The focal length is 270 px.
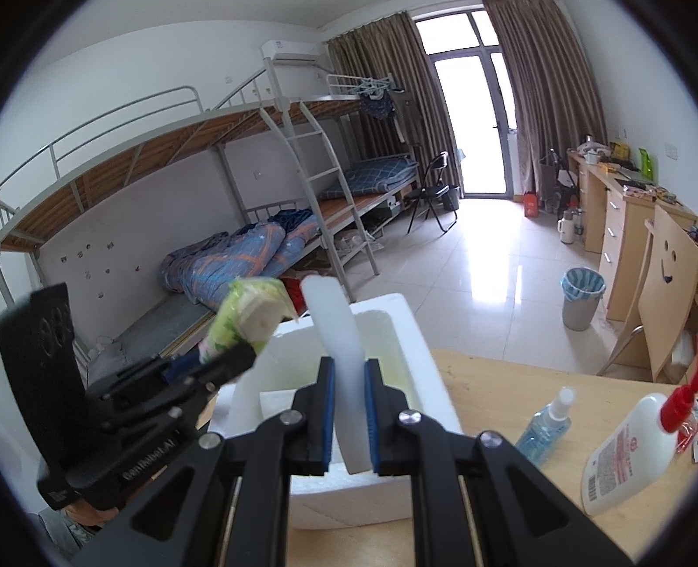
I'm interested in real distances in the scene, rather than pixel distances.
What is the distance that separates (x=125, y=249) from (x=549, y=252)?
3436mm

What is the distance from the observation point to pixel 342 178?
1.845m

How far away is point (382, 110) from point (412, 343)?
271.9 cm

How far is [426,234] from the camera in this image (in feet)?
8.518

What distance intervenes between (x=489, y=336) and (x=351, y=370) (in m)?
1.411

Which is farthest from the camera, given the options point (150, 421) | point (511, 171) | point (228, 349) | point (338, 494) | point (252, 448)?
point (511, 171)

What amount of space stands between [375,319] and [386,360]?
45 mm

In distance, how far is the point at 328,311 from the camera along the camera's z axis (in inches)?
5.55

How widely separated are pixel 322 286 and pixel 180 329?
1476 millimetres

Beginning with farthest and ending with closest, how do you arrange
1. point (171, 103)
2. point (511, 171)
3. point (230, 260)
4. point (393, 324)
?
point (511, 171)
point (171, 103)
point (230, 260)
point (393, 324)

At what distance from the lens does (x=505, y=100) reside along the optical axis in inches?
88.85

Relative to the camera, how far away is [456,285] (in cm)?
175.6

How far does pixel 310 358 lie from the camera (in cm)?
26.6

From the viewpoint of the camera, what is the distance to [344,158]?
3.513 meters

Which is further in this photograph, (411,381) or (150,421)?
(411,381)

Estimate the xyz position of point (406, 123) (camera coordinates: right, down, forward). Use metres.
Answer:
(0.681, -1.930, 2.771)

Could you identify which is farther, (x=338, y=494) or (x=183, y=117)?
(x=183, y=117)

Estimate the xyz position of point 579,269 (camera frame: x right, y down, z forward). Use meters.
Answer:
(1.282, -0.099, 1.087)

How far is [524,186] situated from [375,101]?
197.4cm

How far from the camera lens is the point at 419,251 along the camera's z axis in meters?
2.327

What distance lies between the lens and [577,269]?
108.9 cm

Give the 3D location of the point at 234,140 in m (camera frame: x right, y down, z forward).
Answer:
(-1.129, -1.437, 2.234)

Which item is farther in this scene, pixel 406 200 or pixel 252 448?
pixel 406 200
